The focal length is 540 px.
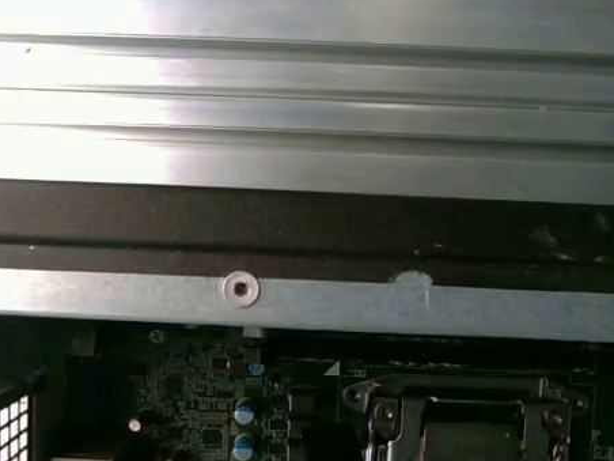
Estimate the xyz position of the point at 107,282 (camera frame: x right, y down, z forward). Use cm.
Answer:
(-2.7, 0.7, 7.2)

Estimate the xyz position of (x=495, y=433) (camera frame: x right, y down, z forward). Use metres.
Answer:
(0.076, 0.081, 0.216)

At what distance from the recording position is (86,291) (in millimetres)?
72

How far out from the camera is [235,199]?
2.80 inches

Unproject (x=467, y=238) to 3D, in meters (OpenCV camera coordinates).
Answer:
(0.021, 0.001, 0.072)

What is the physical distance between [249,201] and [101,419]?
0.184 m

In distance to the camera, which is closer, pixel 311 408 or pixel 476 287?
pixel 476 287

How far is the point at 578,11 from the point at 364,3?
0.097 m

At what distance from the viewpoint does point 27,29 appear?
0.241 meters

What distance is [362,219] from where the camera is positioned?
7.2cm

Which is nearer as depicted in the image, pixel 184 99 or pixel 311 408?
pixel 311 408

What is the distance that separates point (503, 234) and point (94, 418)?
198mm

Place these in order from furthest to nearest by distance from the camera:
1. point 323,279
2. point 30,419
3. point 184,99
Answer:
point 184,99 > point 30,419 > point 323,279

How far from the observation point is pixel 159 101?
244mm

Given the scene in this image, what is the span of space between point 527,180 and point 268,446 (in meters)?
0.165

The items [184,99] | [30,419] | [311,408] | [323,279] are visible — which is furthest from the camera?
[184,99]

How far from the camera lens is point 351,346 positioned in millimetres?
221

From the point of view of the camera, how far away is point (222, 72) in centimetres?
24.4

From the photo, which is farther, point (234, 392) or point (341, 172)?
point (341, 172)

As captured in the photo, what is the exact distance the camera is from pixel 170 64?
243mm

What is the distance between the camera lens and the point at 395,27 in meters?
0.245

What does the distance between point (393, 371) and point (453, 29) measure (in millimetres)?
154

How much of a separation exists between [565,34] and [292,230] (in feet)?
0.751
